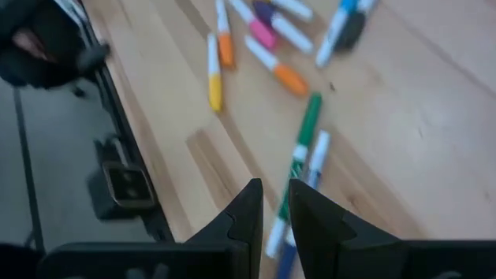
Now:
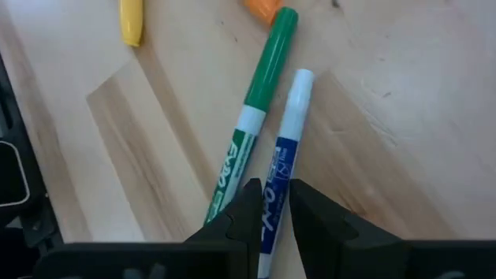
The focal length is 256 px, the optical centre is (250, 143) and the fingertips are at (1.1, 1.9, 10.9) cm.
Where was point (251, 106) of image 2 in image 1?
[302, 143]
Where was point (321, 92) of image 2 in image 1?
[334, 142]
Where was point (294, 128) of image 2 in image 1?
[318, 163]
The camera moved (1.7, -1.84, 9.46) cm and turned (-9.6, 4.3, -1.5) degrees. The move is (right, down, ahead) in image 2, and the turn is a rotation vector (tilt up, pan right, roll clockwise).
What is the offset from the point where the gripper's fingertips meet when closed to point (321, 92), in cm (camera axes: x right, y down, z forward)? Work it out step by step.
In image 1: (334, 142)
Lens distortion: too large to triangulate
Depth ≈ 11.3 cm
Right of the camera = (x − centre x) × depth ÷ focal length = (321 − 250) × 11.3 ÷ 256 = 3.1 cm
Down from the camera = (y − centre y) × depth ÷ focal length = (92 − 143) × 11.3 ÷ 256 = -2.3 cm
From the fingertips = (right, down, depth) − fingertips = (3.1, -2.3, 11.3) − (1.1, 1.9, 10.9) = (2.0, -4.2, 0.4) cm
Between the fingers? no
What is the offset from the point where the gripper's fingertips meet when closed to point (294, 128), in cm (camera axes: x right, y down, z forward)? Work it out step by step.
In image 1: (318, 163)
Lens distortion: small
Corrected for the turn = (318, 163) rotated by (9.6, -4.3, 1.5) degrees = (298, 122)
Shift in y = 122 − 128 = -6 px, too small to triangulate
Depth ≈ 10.7 cm
Right of the camera = (x − centre x) × depth ÷ focal length = (294 − 250) × 10.7 ÷ 256 = 1.8 cm
Down from the camera = (y − centre y) × depth ÷ focal length = (128 − 143) × 10.7 ÷ 256 = -0.6 cm
From the fingertips = (right, down, depth) − fingertips = (1.8, -0.6, 10.7) − (1.1, 1.9, 10.9) = (0.7, -2.5, -0.2) cm
Between the fingers? no
